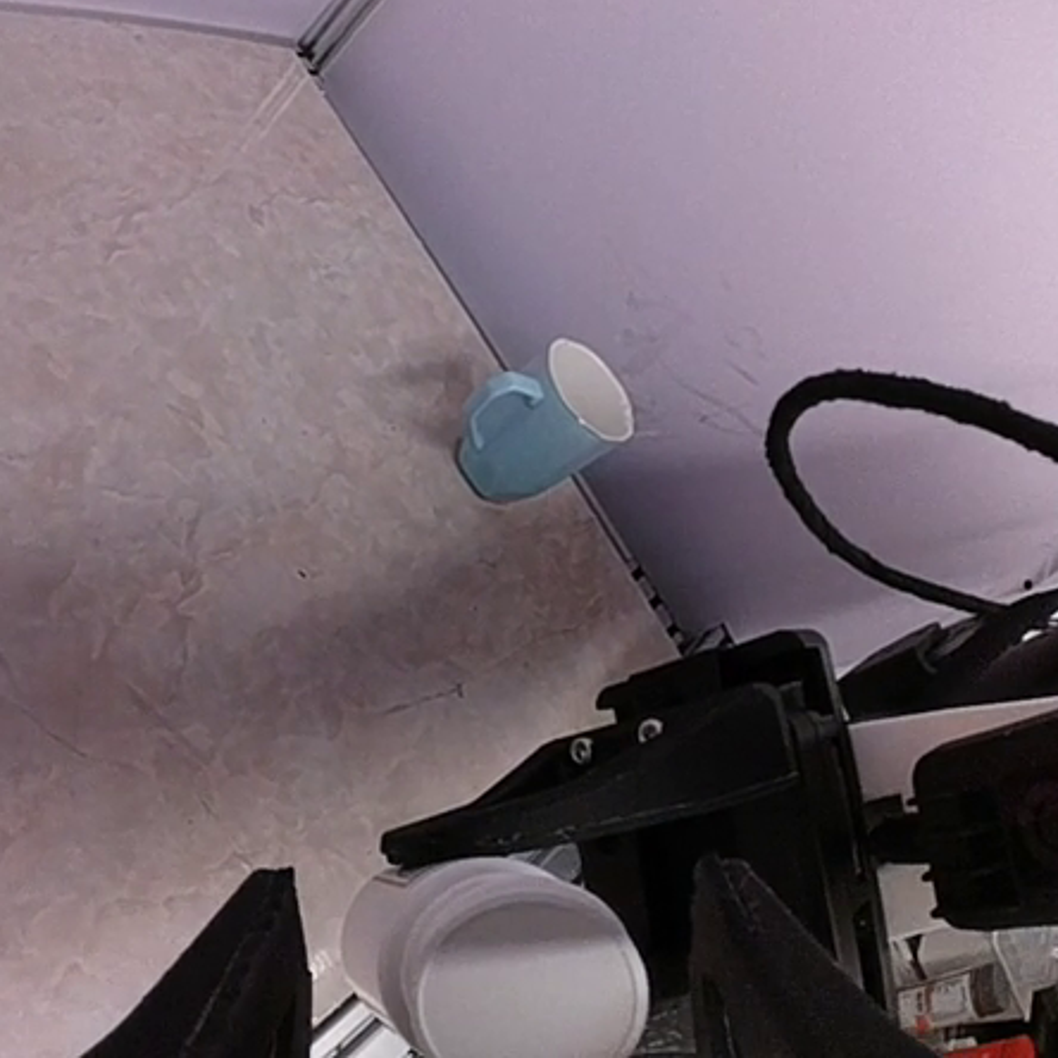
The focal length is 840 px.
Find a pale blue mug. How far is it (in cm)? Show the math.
Position in the image: (542, 420)
Opposite edges: (460, 468), (615, 378)
Apparent size = √((615 − 460)² + (468 − 378)²) = 179 px
Real size ≈ 12.7 cm
Distance = focal length × real size ÷ apparent size = 840 × 12.7 ÷ 179 = 59.6 cm
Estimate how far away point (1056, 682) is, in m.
0.18
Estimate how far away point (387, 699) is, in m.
0.46
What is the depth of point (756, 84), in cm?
61.7
